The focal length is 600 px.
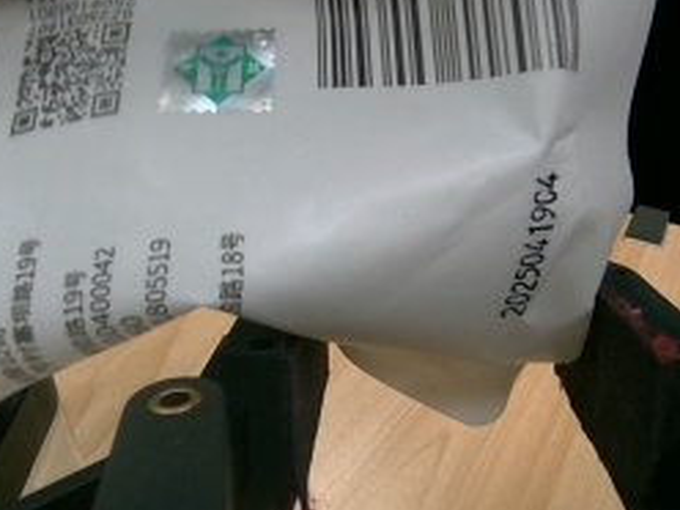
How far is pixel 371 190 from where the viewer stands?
60mm

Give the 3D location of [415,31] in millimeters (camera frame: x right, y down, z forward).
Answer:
(8, -23, 62)

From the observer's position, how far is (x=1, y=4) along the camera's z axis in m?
0.068

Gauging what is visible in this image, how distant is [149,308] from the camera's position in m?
0.063

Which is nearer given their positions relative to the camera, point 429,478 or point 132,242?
point 132,242

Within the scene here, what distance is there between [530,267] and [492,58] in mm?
23

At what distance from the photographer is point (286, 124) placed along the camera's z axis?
0.063m

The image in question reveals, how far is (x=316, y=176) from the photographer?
0.062m

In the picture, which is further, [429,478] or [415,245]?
[429,478]

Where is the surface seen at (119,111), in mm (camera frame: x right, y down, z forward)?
(-23, -15, 66)

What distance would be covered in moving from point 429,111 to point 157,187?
0.029m

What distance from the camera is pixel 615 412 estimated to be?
0.243 feet

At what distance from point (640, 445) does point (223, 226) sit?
5.5 cm

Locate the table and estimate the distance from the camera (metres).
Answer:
[423, 486], 0.195 metres

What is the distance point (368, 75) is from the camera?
0.063m

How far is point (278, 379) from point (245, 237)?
0.70 inches

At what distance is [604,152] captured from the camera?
62mm

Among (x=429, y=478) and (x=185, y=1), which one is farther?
(x=429, y=478)

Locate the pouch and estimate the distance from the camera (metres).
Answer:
(217, 146), 0.064 metres
